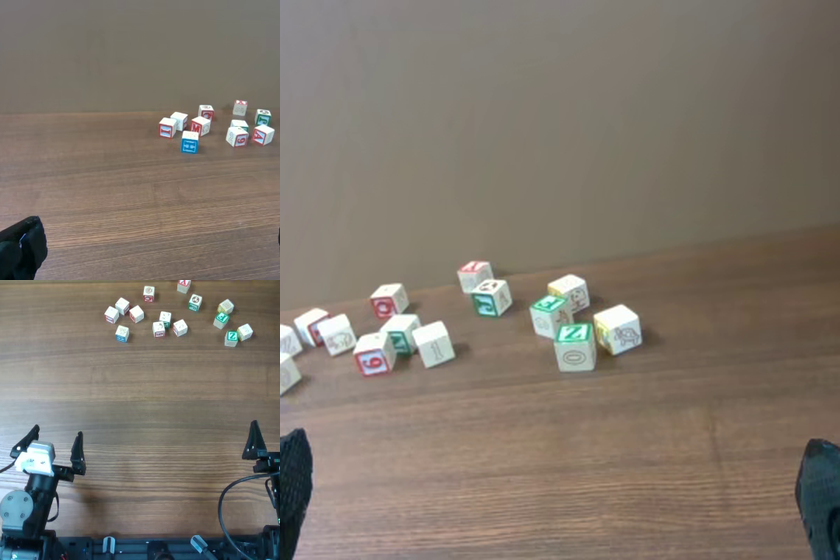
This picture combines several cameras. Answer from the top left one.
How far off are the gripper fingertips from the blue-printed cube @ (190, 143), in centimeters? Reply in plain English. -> The Euclidean distance from the gripper fingertips to the blue-printed cube @ (190, 143) is 37.0cm.
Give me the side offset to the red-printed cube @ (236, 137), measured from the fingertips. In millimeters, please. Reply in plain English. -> The lateral shift required before the jaws line up with the red-printed cube @ (236, 137) is 135mm right.
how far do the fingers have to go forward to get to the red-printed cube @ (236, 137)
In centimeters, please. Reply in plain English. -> Depth-wise, along the approach, the red-printed cube @ (236, 137) lies in front of the fingers by 37.7cm.
